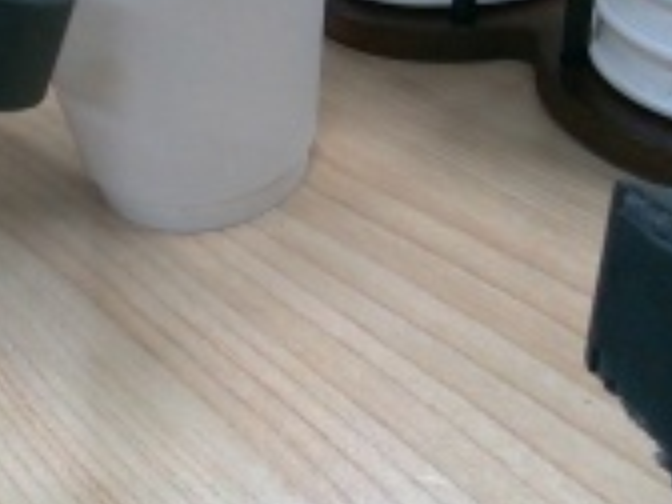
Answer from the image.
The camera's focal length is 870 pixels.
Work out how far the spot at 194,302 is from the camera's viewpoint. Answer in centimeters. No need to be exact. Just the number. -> 20
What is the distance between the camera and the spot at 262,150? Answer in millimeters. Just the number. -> 206
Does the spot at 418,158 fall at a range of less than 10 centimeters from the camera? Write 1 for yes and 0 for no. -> 0
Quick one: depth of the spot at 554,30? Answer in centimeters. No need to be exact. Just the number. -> 26
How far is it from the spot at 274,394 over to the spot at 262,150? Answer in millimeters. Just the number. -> 59
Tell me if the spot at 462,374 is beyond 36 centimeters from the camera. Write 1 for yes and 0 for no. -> 0
